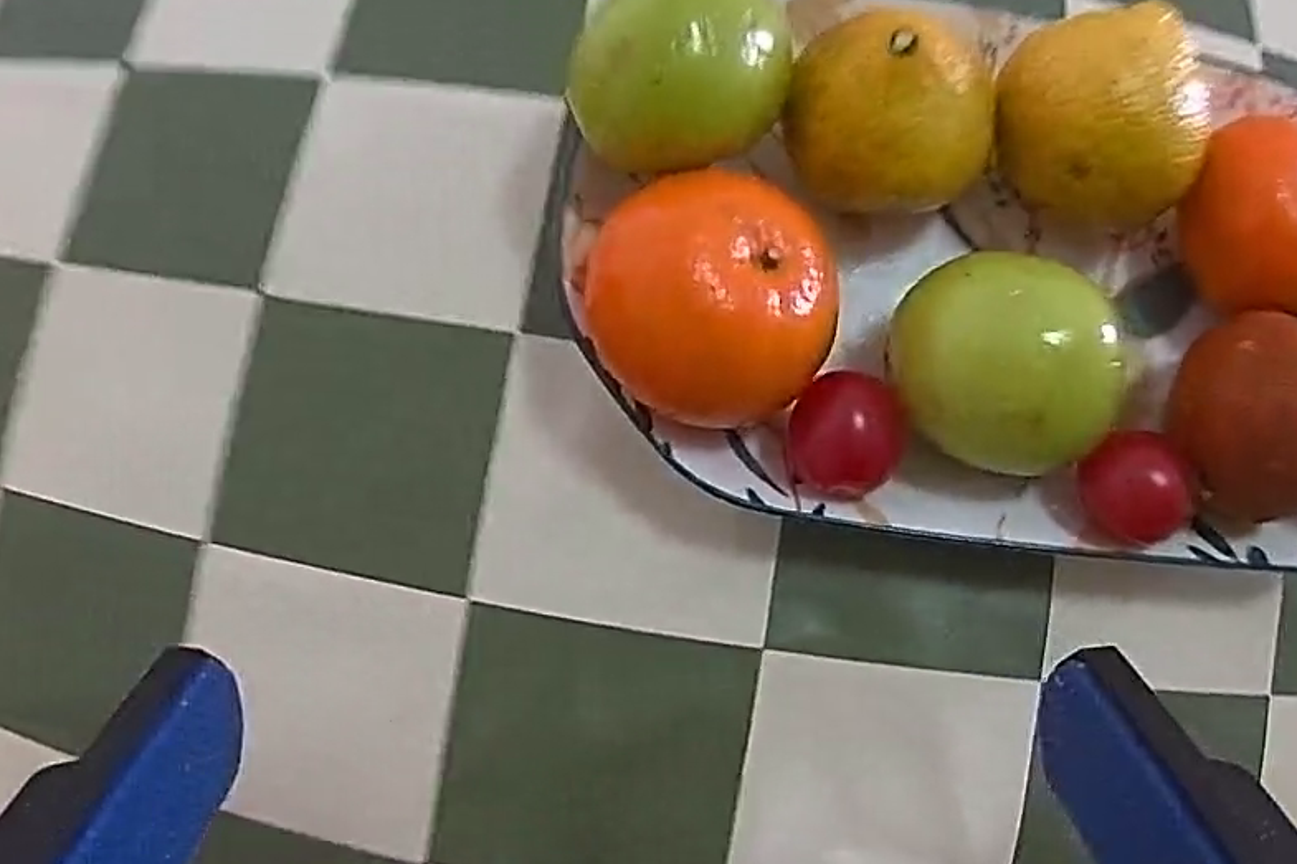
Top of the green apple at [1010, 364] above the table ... 6 centimeters
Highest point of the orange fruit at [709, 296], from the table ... 6 centimeters
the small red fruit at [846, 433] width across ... 3 centimeters
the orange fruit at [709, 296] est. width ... 6 centimeters
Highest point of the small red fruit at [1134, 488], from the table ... 4 centimeters
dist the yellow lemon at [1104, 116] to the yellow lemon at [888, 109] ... 6 centimeters
